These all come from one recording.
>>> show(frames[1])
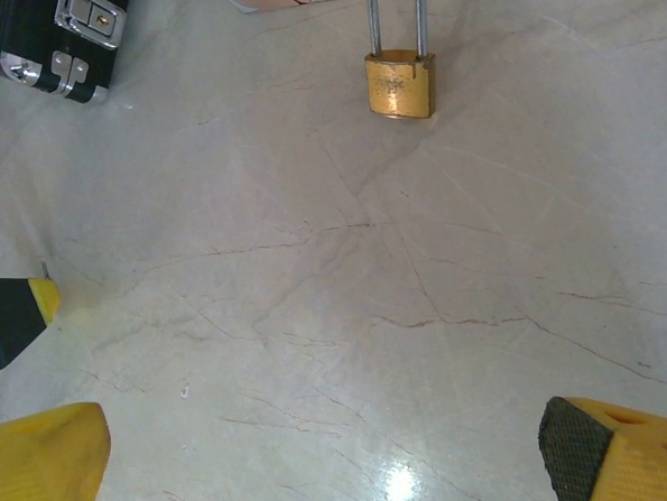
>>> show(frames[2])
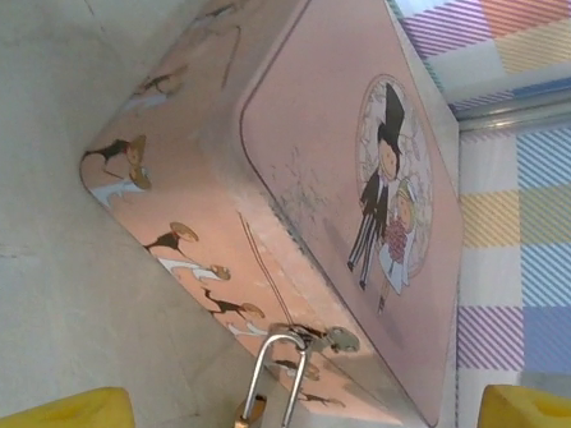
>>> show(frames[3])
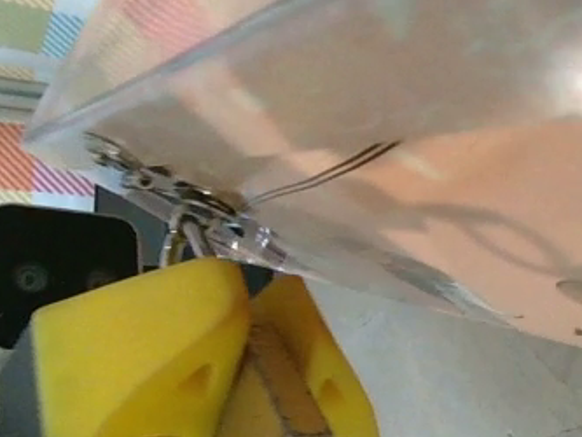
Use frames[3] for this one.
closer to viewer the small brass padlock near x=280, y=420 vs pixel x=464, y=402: small brass padlock near x=280, y=420
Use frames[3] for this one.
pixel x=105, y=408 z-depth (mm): 97
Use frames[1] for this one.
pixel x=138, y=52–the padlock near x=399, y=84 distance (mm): 202
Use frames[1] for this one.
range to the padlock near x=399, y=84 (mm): 190
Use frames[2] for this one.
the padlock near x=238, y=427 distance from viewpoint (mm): 255
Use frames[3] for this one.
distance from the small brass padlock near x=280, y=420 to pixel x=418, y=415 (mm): 192
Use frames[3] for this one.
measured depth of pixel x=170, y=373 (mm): 99
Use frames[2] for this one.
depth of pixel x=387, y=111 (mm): 282
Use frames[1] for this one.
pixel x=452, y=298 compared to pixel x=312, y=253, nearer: pixel x=452, y=298
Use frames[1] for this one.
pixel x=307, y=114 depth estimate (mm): 234
